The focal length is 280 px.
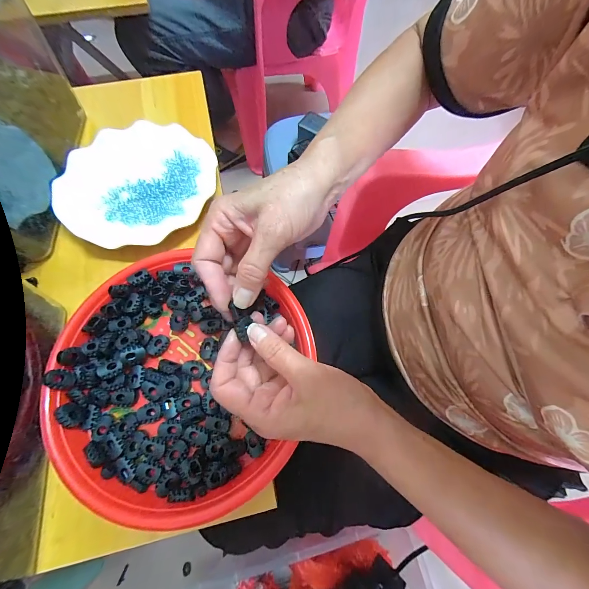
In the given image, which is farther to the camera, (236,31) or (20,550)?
(236,31)

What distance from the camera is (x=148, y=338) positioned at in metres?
0.282

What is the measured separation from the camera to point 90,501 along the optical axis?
0.722 feet

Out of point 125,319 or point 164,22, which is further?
point 164,22

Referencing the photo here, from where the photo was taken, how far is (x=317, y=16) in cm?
69.8

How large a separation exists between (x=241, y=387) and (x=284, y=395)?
0.032 m

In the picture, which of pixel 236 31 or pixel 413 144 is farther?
pixel 236 31

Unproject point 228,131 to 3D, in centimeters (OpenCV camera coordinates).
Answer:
(-21.6, -53.5, 92.5)

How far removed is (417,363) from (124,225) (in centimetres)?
37.9

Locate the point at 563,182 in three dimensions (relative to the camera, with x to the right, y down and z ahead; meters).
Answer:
(0.165, -0.069, 0.173)

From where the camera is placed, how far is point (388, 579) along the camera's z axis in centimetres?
37.5

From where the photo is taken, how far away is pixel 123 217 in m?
0.338

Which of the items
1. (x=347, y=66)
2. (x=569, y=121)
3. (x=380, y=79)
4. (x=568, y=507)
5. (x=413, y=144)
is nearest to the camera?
(x=569, y=121)

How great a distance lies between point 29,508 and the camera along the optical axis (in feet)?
0.741

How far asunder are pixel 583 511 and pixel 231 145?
112.2 centimetres

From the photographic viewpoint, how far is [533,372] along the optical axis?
0.200 meters

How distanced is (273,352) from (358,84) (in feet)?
0.836

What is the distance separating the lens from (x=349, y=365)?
0.387 metres

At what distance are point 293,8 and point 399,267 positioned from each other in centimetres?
67.8

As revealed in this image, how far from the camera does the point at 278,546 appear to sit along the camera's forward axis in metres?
0.347

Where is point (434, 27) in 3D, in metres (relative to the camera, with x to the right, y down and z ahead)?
(0.123, -0.235, 0.247)

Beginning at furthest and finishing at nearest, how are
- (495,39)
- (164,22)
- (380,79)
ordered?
(164,22) > (380,79) > (495,39)

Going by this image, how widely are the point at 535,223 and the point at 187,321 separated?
11.94 inches
